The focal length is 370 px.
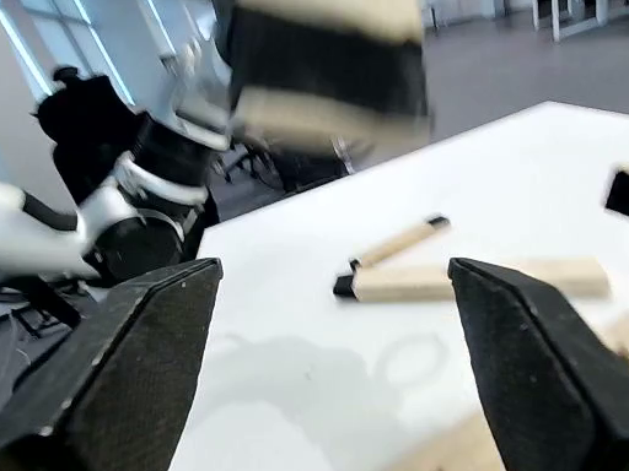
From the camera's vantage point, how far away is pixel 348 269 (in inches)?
18.14

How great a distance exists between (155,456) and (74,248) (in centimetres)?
29.4

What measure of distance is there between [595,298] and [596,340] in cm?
30.4

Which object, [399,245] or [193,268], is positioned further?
[399,245]

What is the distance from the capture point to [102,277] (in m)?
0.324

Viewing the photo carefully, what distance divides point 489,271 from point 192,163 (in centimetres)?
26.3

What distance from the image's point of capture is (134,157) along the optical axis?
30.2 cm

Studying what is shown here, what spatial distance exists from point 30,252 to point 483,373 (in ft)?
1.083

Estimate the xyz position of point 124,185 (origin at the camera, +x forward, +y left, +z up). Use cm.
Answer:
(30.7, 14.9, 3.9)

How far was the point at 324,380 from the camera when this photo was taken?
0.329 meters

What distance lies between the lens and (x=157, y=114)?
285 millimetres

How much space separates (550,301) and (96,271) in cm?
34.0

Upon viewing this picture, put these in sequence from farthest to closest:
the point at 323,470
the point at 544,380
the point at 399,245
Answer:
the point at 399,245 → the point at 323,470 → the point at 544,380

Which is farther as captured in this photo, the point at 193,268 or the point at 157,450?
the point at 193,268

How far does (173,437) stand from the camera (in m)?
0.076

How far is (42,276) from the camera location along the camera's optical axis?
0.310 metres

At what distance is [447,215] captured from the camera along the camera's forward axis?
482 millimetres

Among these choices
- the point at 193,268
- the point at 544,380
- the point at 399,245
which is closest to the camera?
the point at 544,380

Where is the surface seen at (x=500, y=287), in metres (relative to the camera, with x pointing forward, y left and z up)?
(0.073, -0.038, -0.011)

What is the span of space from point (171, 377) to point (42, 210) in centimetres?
29.6

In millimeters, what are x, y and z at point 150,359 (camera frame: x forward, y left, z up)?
(69, 29, -22)

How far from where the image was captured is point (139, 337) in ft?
0.216
